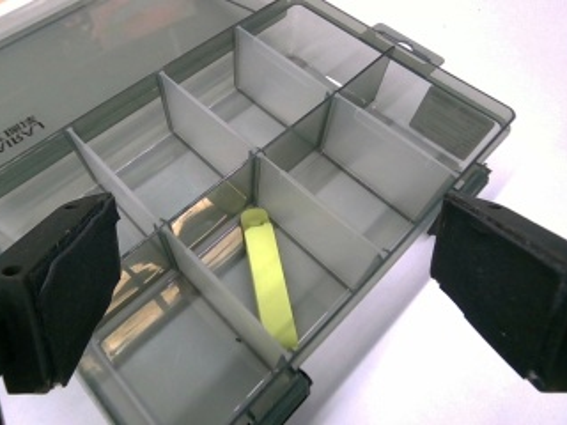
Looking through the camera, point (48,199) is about 17.8 centimeters away.
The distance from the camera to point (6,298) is 6.0 centimeters.
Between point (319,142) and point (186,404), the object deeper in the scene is point (319,142).
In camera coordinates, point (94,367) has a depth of 14.6 centimeters.
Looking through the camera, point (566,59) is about 26.3 centimeters away.
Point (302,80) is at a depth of 18.0 centimeters.
